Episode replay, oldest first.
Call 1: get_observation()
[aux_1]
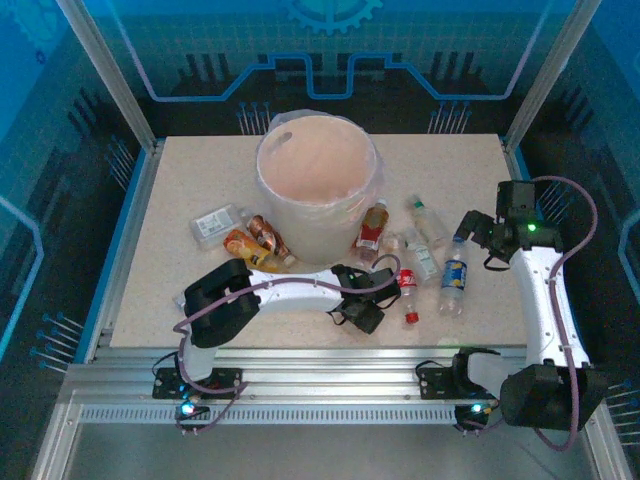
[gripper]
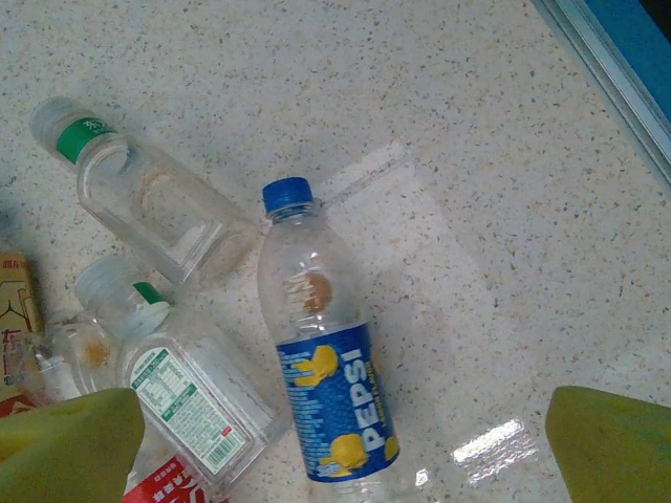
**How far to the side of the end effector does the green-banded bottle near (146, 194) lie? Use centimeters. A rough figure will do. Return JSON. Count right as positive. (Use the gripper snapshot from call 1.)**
{"right_cm": -12}

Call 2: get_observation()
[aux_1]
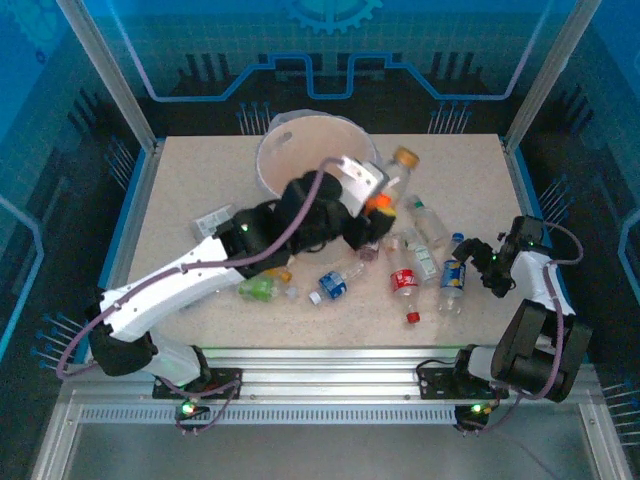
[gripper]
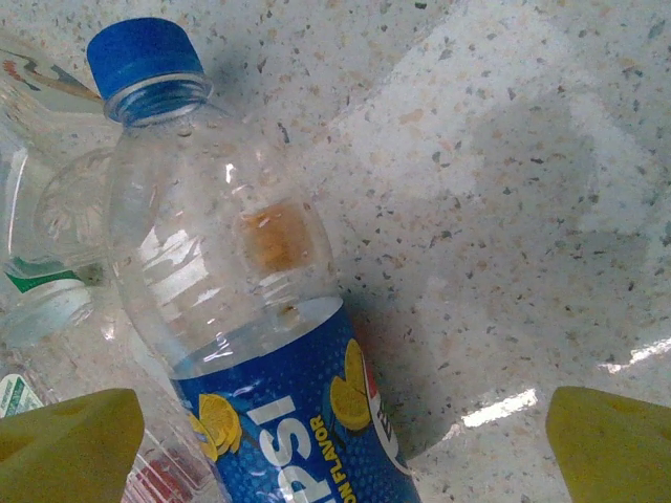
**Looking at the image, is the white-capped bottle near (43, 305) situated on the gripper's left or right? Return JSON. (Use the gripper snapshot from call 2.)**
{"answer": "left"}

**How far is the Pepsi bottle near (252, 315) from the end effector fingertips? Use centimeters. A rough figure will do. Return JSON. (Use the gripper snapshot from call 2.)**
{"answer_cm": 3}

